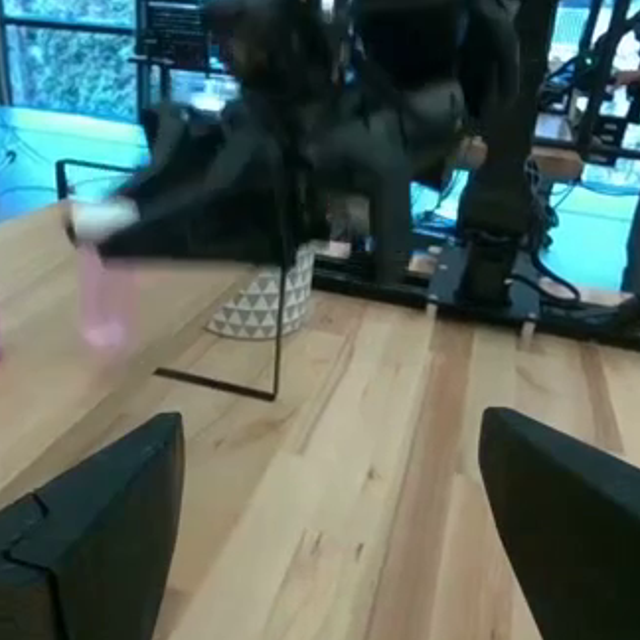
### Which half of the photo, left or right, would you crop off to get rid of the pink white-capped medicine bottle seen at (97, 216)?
left

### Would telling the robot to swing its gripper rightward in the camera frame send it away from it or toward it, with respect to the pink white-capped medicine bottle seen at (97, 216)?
away from it

